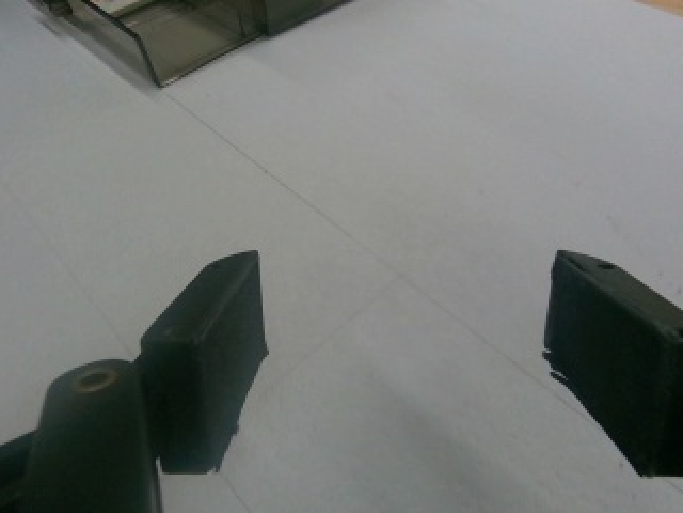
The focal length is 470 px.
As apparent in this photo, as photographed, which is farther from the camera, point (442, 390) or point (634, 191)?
point (634, 191)

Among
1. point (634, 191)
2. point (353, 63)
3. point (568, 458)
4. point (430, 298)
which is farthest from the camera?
point (353, 63)

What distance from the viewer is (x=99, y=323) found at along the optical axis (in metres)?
0.18

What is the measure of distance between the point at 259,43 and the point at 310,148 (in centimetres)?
10.8

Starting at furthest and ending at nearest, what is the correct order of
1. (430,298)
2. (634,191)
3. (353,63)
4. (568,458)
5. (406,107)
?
(353,63) > (406,107) > (634,191) > (430,298) > (568,458)

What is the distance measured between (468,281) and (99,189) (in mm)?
172

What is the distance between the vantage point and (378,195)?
209 millimetres

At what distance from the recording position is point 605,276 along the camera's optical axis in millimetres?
83

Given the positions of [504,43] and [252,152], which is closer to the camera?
[252,152]

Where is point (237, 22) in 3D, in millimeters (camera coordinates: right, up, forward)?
(-62, 140, 279)

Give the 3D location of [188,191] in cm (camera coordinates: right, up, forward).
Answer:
(-7.0, 3.0, 21.6)

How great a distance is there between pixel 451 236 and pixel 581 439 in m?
0.09

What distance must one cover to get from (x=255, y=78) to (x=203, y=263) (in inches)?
5.25

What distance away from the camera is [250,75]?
0.27 meters

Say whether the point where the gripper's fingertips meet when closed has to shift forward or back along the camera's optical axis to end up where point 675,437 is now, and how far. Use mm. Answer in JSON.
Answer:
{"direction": "back", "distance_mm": 45}

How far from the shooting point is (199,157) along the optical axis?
230 millimetres

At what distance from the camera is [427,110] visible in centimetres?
24.7

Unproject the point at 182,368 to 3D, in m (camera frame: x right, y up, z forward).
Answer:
(-0.023, -0.016, 0.069)

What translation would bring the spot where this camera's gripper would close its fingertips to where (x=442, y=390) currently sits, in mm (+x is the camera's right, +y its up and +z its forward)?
(20, -38, 43)

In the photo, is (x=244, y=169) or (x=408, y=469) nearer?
(x=408, y=469)

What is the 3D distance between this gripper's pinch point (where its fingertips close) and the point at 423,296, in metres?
0.07

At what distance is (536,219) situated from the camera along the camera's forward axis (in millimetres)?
197

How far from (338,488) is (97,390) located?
3.78 inches

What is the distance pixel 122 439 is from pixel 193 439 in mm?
18

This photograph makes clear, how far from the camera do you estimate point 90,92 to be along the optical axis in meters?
0.27

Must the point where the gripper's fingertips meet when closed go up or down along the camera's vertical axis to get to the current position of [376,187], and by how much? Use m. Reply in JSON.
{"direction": "up", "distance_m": 0.038}

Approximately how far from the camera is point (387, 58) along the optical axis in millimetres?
279
